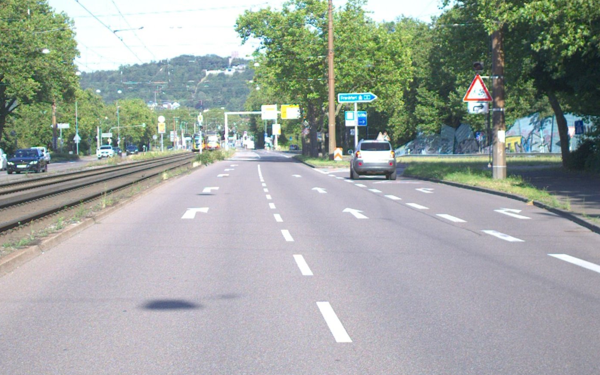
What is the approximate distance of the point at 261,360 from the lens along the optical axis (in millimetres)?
10181

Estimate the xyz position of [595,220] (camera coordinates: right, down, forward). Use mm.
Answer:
(5590, 628, 28017)

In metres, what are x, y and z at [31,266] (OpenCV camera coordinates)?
(-3.20, 0.93, 17.61)

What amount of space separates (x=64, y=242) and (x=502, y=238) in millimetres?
6764

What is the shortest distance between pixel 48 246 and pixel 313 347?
9881mm

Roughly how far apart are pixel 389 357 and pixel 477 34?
190 ft

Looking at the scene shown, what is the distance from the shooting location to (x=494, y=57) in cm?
6694

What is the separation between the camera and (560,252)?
65.8 feet

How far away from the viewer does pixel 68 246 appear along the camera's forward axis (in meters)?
20.6

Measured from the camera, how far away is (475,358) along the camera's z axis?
1030cm

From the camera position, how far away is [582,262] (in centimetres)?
1840

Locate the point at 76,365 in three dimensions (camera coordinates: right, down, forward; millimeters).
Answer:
(-1500, 1188, 9924)

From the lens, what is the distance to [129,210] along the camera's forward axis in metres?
31.2

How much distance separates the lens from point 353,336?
11.5 meters

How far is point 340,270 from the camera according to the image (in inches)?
684
